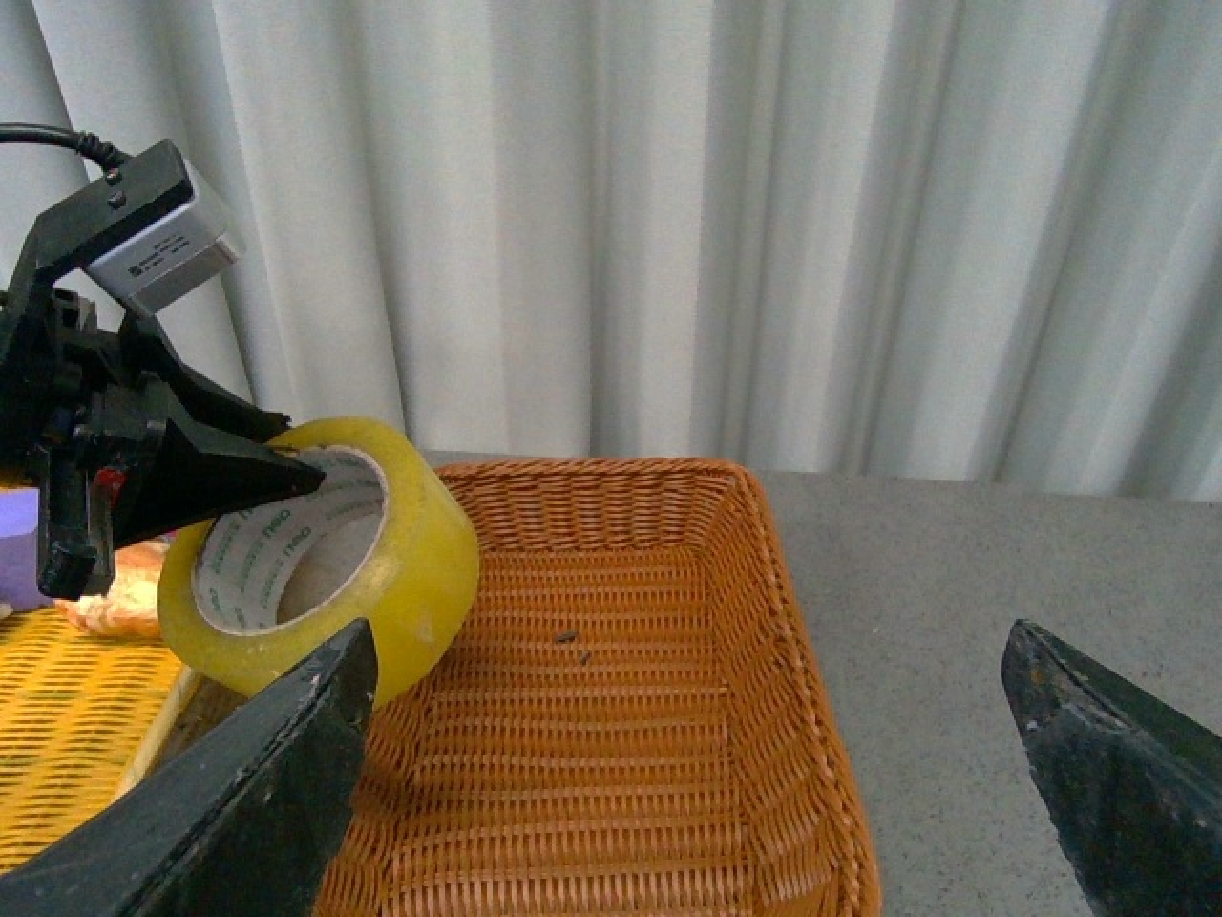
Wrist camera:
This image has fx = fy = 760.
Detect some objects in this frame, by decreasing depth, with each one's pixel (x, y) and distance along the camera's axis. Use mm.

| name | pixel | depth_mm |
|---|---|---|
| white curtain | [951, 239] | 604 |
| purple object | [20, 591] | 470 |
| yellow plastic basket | [77, 709] | 420 |

